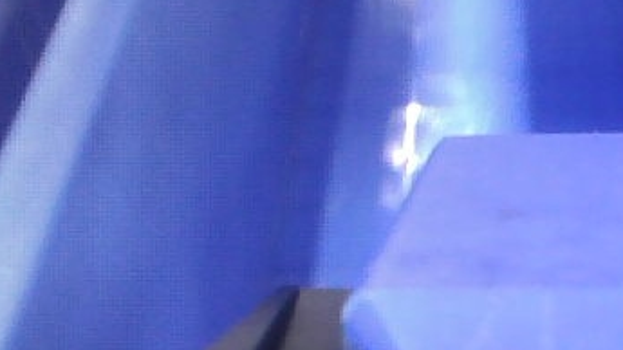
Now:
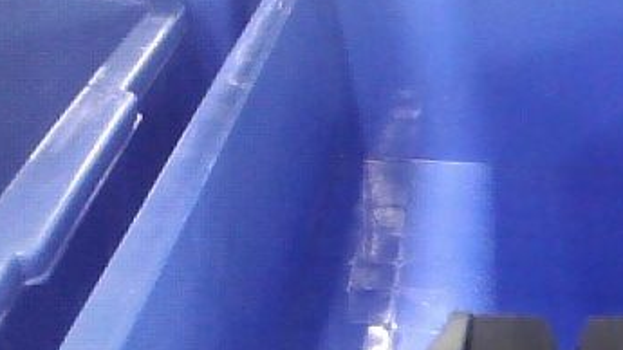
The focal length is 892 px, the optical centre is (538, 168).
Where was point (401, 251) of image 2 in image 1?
[414, 59]
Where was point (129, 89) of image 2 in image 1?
out of view
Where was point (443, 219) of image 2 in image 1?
[462, 12]
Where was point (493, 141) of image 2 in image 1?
out of view
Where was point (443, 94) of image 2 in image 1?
out of view
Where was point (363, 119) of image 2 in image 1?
out of view
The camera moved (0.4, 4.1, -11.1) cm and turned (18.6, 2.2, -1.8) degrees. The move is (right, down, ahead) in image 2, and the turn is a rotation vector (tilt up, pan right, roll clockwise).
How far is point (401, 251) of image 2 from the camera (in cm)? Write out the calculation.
Same point in image 1: (414, 59)
Lens distortion: small
With the camera's turn undone = (414, 59) rotated by (-18.6, -2.2, 1.8) degrees = (376, 347)
Disparity in y = 347 - 251 = 96 px
Pixels from centre = 347 - 168 = 179 px
Depth = (focal length · move down - pixels from centre · move ahead) / disparity = (892 · 4.1 - 179 · (-11.1)) / 96 = (3657.2 - (-1986.9)) / 96 = 5644.1 / 96 = 58.8 cm
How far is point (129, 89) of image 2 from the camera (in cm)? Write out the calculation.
Same point in image 1: out of view, so can't triangulate
Depth by eye ≈ 42.1 cm
